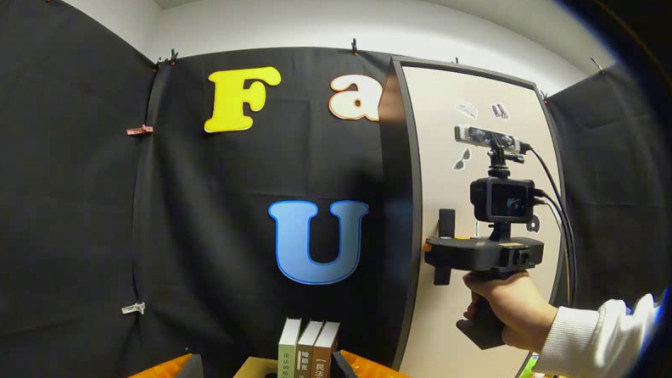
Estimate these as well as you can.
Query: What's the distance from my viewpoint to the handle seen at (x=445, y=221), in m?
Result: 0.463
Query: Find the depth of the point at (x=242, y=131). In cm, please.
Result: 93.9
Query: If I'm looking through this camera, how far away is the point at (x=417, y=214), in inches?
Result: 19.1
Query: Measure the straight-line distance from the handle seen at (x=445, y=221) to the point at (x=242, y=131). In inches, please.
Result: 30.6
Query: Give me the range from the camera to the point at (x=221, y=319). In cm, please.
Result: 80.1
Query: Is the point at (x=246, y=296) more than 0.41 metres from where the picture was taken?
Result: Yep.
